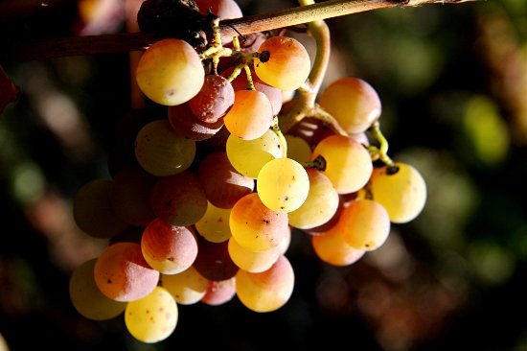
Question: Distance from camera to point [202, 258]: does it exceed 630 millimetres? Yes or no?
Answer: no

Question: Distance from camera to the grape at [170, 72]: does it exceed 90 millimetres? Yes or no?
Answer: yes

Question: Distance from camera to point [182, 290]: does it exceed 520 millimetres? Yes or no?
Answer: no

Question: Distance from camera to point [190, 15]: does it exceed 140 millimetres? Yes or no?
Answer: yes

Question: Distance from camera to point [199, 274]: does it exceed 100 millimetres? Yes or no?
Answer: yes

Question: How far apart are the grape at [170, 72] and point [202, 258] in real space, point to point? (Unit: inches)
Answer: The distance is about 3 inches.

